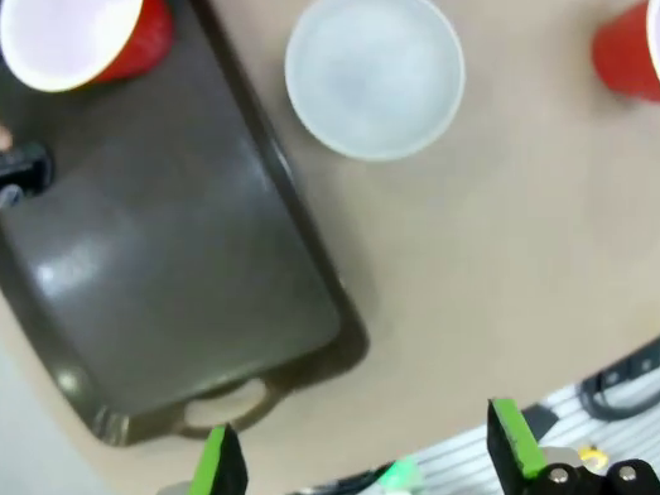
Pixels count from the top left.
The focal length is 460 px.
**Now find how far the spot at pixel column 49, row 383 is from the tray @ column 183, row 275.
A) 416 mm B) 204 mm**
B

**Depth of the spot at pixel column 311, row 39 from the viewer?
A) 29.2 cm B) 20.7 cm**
A

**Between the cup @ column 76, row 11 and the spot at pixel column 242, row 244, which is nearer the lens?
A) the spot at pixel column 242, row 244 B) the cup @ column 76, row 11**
B

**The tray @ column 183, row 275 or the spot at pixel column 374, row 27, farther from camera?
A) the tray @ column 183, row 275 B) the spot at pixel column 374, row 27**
A

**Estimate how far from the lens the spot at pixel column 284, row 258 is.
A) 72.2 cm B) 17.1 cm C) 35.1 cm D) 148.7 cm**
C

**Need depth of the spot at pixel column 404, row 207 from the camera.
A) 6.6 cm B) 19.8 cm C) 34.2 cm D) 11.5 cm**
C

